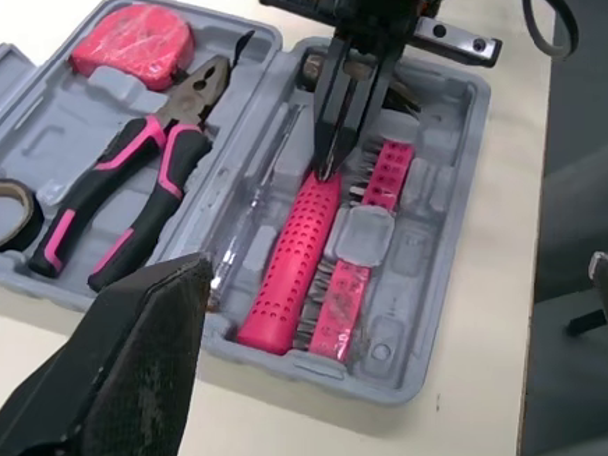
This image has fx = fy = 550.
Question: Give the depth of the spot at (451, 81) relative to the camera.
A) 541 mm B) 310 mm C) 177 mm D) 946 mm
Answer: B

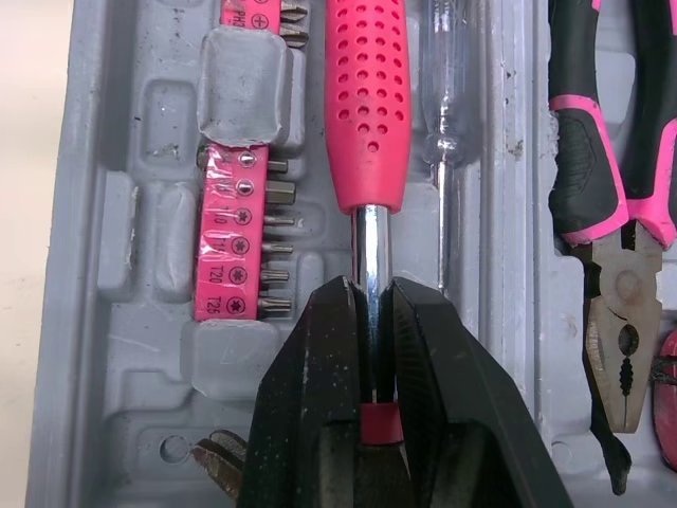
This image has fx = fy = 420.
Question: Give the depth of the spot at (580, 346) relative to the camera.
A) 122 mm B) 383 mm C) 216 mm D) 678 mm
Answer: A

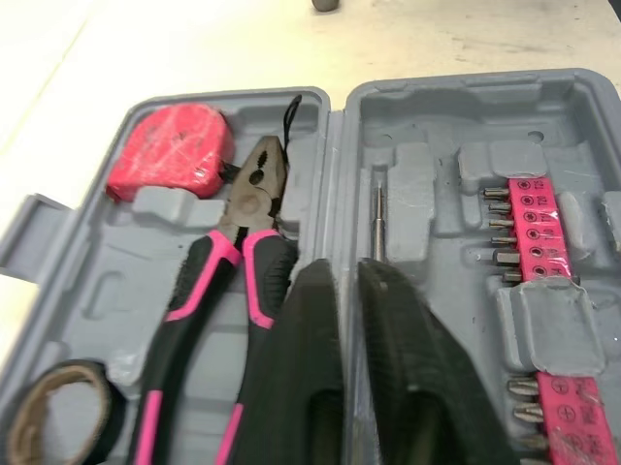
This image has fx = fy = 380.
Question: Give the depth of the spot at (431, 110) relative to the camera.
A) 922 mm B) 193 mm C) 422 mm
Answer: B

